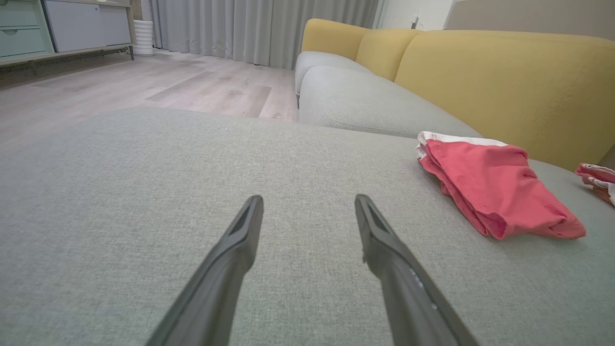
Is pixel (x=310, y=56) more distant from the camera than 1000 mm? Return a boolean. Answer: True
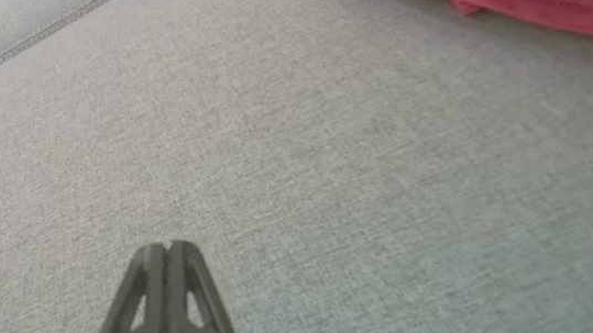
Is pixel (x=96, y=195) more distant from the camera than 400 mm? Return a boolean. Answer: False
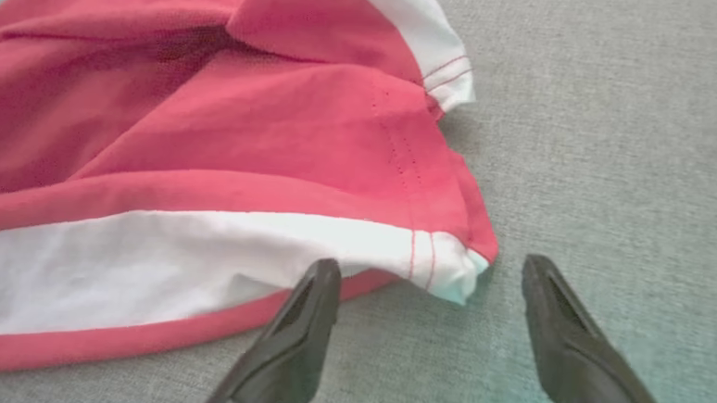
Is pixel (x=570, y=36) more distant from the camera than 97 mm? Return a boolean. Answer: True
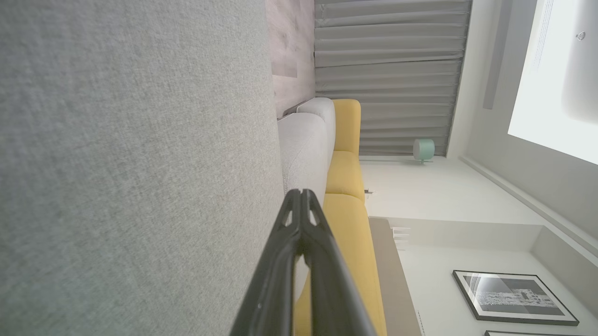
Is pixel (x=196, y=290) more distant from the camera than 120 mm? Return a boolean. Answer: True
